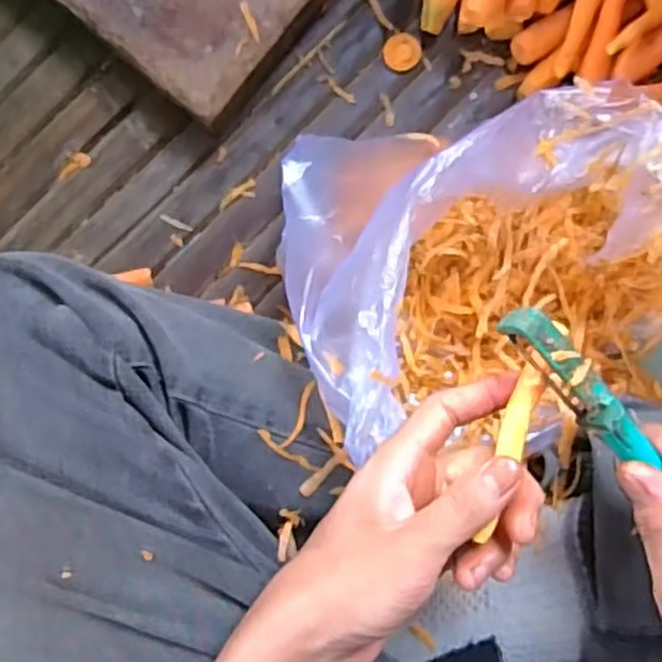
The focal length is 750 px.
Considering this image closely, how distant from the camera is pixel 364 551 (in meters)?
0.286

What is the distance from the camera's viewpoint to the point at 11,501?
32.0cm

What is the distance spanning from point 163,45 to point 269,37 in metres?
0.060

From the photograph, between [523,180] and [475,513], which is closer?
[475,513]

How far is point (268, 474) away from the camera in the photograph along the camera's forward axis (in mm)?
366

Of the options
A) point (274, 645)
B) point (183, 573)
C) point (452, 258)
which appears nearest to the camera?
point (274, 645)

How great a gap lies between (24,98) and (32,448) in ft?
0.861

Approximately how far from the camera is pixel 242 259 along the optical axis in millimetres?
481

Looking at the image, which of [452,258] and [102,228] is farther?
[102,228]

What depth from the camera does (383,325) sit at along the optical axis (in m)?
0.317

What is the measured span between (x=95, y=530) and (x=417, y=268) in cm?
22.2

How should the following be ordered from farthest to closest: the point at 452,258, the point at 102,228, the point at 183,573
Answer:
1. the point at 102,228
2. the point at 452,258
3. the point at 183,573

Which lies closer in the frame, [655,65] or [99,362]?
[99,362]

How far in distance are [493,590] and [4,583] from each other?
235mm

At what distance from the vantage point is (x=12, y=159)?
19.07 inches

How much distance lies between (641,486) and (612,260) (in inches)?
5.24

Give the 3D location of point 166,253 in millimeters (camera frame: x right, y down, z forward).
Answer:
(-104, -47, 484)

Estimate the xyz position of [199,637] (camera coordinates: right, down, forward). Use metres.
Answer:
(-0.060, 0.140, 0.330)

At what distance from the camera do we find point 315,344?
346 mm

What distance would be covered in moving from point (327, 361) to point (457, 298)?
11.7 cm

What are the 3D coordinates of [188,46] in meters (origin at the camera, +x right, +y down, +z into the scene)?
(-0.080, -0.158, 0.445)

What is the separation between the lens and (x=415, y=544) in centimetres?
28.1

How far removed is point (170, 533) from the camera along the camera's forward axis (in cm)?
32.9
